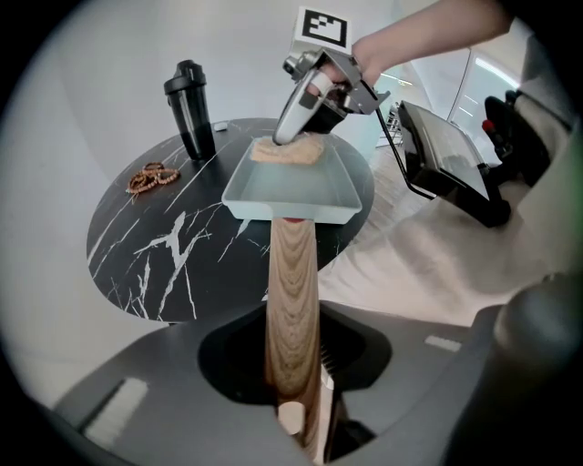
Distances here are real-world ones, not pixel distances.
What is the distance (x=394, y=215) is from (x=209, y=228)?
158.6 cm

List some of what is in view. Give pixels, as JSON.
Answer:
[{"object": "black appliance", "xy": [445, 164]}]

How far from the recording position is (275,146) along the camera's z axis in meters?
0.171

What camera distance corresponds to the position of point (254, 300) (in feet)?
0.389

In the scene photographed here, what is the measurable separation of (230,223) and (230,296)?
9.1 cm

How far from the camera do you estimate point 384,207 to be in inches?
50.24

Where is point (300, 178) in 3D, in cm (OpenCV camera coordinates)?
(1.4, -9.4, 22.8)

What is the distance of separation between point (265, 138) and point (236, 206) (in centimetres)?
11.7

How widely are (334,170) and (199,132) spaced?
0.976 ft

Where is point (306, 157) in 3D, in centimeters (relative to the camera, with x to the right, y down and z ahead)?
(2.0, -10.4, 17.3)

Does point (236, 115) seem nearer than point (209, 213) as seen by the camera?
No

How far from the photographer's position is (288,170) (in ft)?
0.793

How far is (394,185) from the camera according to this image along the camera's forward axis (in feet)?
5.139

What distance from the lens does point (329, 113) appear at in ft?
0.514

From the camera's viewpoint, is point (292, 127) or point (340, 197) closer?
point (292, 127)

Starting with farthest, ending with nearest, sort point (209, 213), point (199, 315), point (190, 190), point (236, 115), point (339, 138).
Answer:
1. point (236, 115)
2. point (339, 138)
3. point (190, 190)
4. point (209, 213)
5. point (199, 315)

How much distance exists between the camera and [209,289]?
120 mm

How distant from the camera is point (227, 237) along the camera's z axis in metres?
0.156
